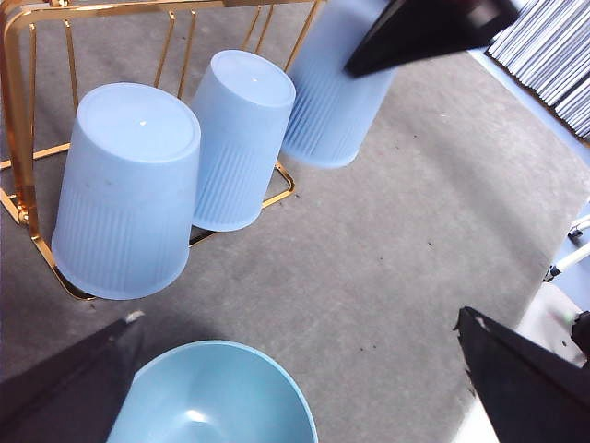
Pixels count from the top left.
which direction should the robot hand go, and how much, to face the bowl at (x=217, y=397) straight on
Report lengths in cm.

5.7 cm to the left; 13.4 cm down

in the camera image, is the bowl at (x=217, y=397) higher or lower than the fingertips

lower

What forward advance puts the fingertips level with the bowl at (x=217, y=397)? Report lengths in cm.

11.4 cm

